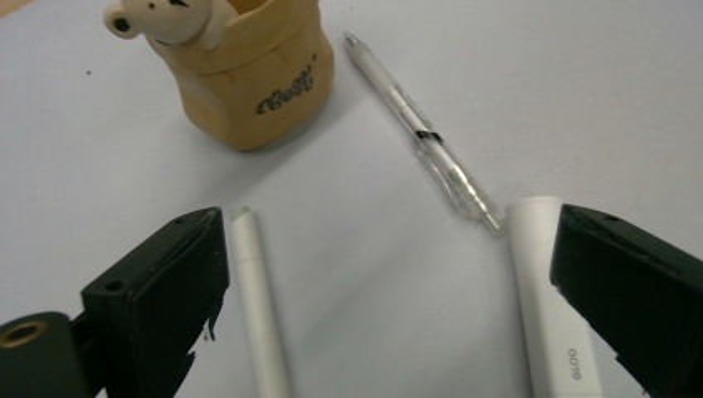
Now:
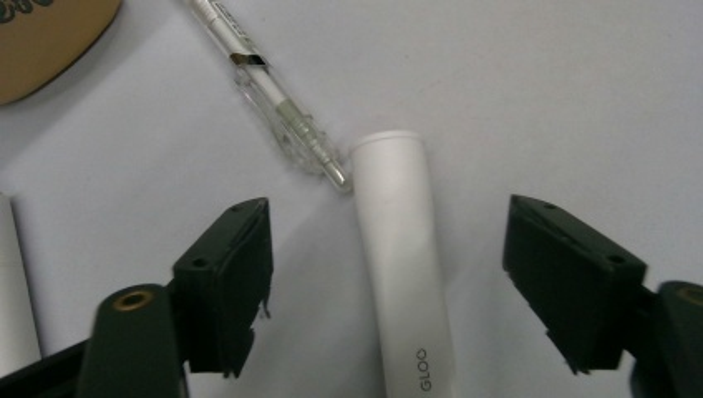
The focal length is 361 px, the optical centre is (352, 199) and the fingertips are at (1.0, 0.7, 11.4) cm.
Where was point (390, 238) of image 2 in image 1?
[543, 270]
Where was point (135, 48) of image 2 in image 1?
[338, 119]
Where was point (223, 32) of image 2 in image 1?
[410, 115]
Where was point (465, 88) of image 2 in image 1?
[583, 169]
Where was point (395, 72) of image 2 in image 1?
[530, 153]
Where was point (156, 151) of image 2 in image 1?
[354, 192]
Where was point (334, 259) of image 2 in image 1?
[488, 283]
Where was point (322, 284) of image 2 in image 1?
[479, 301]
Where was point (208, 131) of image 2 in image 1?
[392, 182]
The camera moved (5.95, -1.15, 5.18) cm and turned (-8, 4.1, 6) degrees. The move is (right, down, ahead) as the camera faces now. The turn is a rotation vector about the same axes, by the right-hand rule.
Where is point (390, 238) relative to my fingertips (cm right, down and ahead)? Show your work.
Same point in image 1: (543, 270)
Lens distortion: small
With the camera's turn undone = (543, 270) rotated by (8, -4.1, -6) degrees = (512, 199)
Shift in x = 512 - 390 = 122 px
Pixels from centre = 512 - 352 = 160 px
Depth = (focal length × move right - pixels from centre × move ahead) / shift = (361 × 5.95 - 160 × 5.18) / 122 = (2147.95 - 828.8) / 122 = 1319.15 / 122 = 10.8 cm
Right of the camera = (x - centre x) × depth / focal length = (390 - 352) × 10.8 / 361 = 1.1 cm
Down from the camera = (y - centre y) × depth / focal length = (238 - 199) × 10.8 / 361 = 1.2 cm
Offset = (right, down, depth) - fingertips = (1.1, 1.2, 10.8) - (1.0, 0.7, 11.4) = (0.1, 0.5, -0.6) cm
If I closed now, would that point be between the fingertips? yes
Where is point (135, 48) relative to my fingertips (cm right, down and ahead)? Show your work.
Same point in image 1: (338, 119)
Lens distortion: small
With the camera's turn undone = (338, 119) rotated by (8, -4.1, -6) degrees = (299, 67)
Shift in x = 299 - 135 = 164 px
Pixels from centre = 299 - 352 = -53 px
Depth = (focal length × move right - pixels from centre × move ahead) / shift = (361 × 5.95 - (-53) × 5.18) / 164 = (2147.95 - (-274.54)) / 164 = 2422.49 / 164 = 14.8 cm
Right of the camera = (x - centre x) × depth / focal length = (135 - 352) × 14.8 / 361 = -8.9 cm
Down from the camera = (y - centre y) × depth / focal length = (48 - 199) × 14.8 / 361 = -6.2 cm
Offset = (right, down, depth) - fingertips = (-8.9, -6.2, 14.8) - (1.0, 0.7, 11.4) = (-9.9, -6.9, 3.4) cm
If I closed now, would that point be between the fingertips? no
